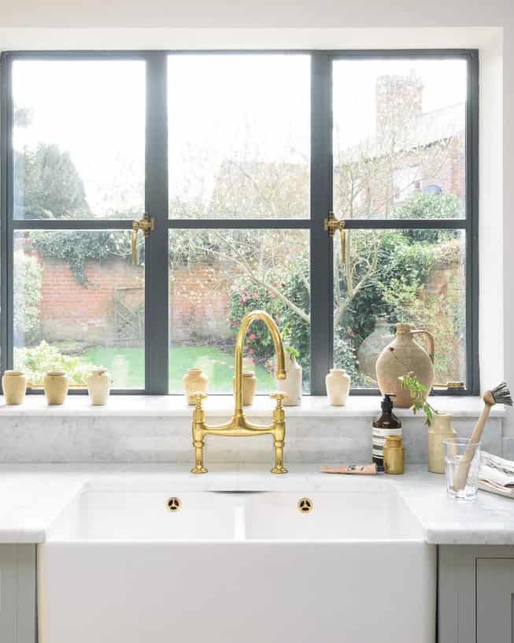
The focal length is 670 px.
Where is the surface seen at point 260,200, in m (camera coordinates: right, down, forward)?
(0.01, -0.43, 2.42)

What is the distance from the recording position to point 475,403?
2258mm

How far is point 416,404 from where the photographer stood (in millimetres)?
2080

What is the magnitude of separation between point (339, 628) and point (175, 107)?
1.81 meters

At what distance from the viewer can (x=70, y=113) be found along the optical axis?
7.96ft

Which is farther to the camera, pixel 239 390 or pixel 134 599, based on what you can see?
pixel 239 390

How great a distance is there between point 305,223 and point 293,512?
1033mm

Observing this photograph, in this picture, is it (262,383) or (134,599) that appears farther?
(262,383)

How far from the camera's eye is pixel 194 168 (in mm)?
2418

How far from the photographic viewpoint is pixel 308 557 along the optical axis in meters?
1.48

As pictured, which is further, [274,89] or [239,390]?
[274,89]

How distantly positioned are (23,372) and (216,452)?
76 centimetres

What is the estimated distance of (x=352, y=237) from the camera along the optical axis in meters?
2.42

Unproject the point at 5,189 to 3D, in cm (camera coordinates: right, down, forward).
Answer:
(-91, -47, 241)

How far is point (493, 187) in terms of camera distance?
230 cm

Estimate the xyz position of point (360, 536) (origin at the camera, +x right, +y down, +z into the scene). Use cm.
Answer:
(30, 63, 192)

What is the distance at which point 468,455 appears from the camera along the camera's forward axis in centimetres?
172

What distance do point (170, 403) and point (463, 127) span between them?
144 centimetres

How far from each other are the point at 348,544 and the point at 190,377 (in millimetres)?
931

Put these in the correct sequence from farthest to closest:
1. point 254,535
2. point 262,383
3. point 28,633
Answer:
point 262,383, point 254,535, point 28,633

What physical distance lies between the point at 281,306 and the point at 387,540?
42.9 inches

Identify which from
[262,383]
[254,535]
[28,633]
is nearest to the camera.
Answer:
[28,633]

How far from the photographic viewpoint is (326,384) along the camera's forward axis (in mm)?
2313
